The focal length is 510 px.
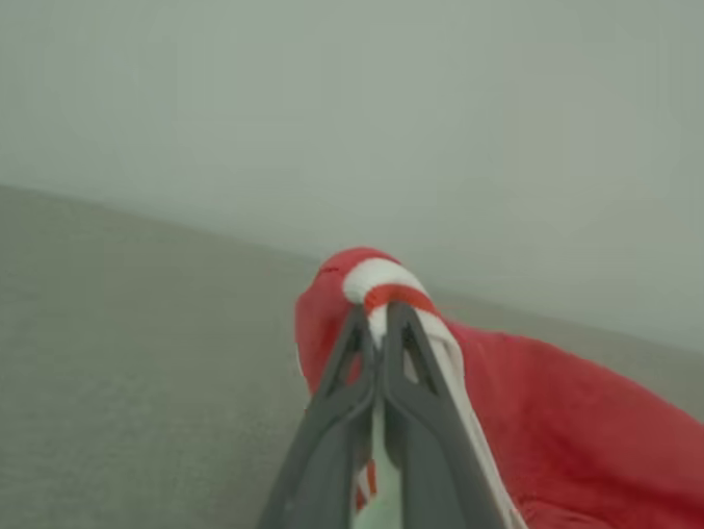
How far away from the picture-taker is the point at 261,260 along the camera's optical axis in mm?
432

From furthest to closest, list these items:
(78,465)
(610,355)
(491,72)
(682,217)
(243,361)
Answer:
(682,217)
(491,72)
(610,355)
(243,361)
(78,465)

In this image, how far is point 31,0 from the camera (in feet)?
1.67

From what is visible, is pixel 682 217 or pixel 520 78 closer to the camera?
pixel 520 78

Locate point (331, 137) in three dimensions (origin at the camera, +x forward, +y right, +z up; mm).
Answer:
(558, -21, 136)

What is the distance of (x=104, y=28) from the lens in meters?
0.52

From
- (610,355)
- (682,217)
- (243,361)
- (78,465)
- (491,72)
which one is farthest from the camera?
(682,217)

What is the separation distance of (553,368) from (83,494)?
0.22m

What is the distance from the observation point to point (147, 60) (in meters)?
0.53

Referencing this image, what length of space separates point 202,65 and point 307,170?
148 millimetres

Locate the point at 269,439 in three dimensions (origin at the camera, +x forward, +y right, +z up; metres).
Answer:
(0.265, -0.044, -0.094)

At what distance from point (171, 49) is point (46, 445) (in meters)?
0.42

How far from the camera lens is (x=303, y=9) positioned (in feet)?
1.65

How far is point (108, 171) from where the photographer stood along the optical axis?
1.918 ft

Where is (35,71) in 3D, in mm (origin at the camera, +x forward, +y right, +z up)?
(538, -325, 199)

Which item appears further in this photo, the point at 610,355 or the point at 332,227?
the point at 332,227

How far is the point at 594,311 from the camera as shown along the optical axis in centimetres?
64.3

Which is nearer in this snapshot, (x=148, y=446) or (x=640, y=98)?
(x=148, y=446)

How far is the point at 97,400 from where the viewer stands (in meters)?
0.26

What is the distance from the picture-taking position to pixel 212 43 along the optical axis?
521 mm

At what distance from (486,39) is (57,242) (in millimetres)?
427

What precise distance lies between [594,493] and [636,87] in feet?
1.45

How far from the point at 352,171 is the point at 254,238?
0.14 metres
